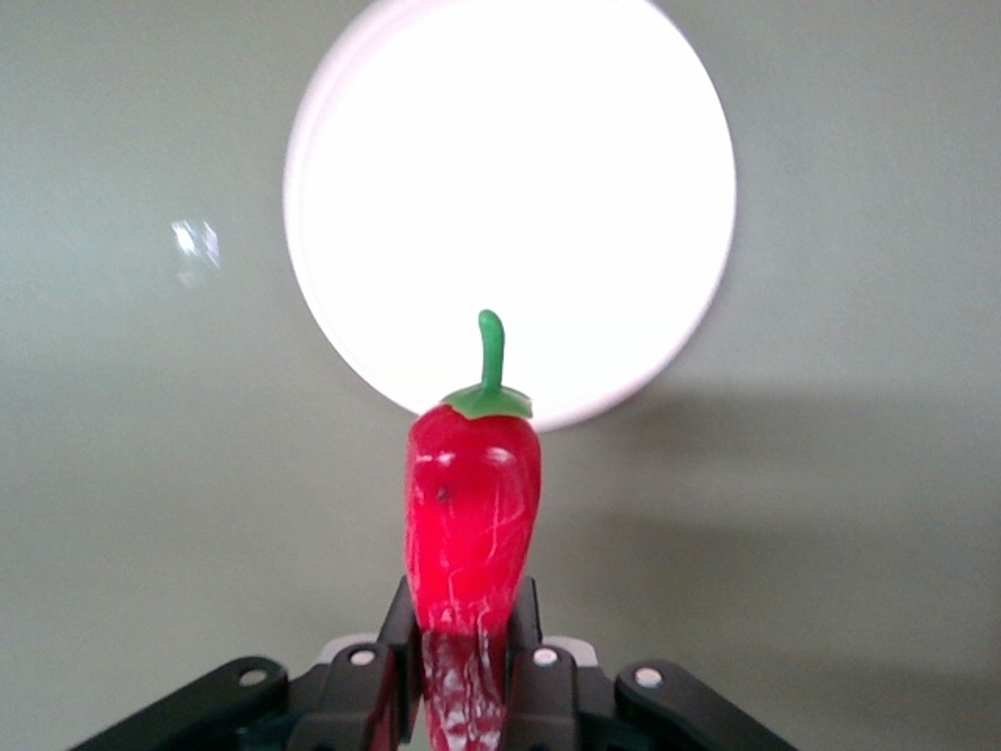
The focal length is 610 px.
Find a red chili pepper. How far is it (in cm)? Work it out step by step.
Position in the image: (474, 457)
Edge pixels: (407, 529), (530, 529)
Size in the image = 530 - 407 = 123 px
True size ≈ 2.5 cm
Depth = focal length × true size / size in the image = 610 × 2.5 / 123 = 12.4 cm
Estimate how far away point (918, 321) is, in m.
0.247
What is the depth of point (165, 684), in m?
0.358
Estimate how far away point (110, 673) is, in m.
0.366
